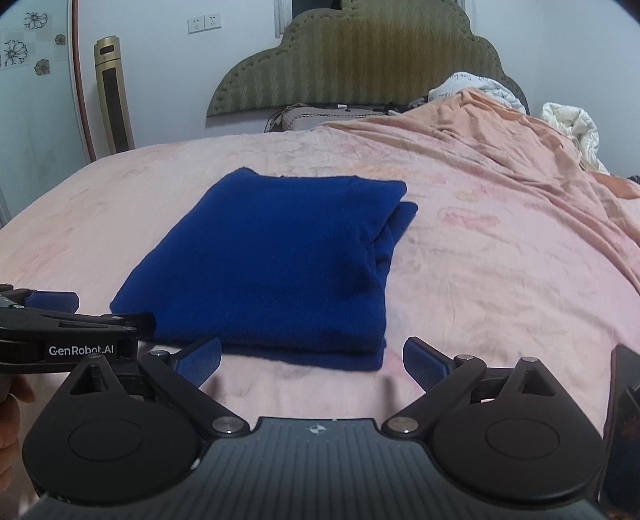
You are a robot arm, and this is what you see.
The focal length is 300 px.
Estimate the camera's range to the surface at [226, 137]. Reply in plain English. About 708 millimeters.
how far the surface at [207, 43] from the surface at [497, 335]
Reply in plain English. Approximately 1640 millimeters.
I'd like to know which is nearer the camera: the surface at [515, 222] or the surface at [261, 401]. Reply in plain English. The surface at [261, 401] is closest.
Find the distance between the surface at [347, 23] and the camera. Reply in plain English. 1127 millimeters.
Is the surface at [497, 335] farther from the camera than the surface at [207, 43], or is it the other way around? Reply in plain English. The surface at [207, 43] is further away.
Please give distance of the surface at [261, 401] from the surface at [226, 137]. Reply in plain English. ~720 millimeters
How far is the surface at [347, 23] to the surface at [174, 303]? Reply in plain English. It's about 1603 millimeters.
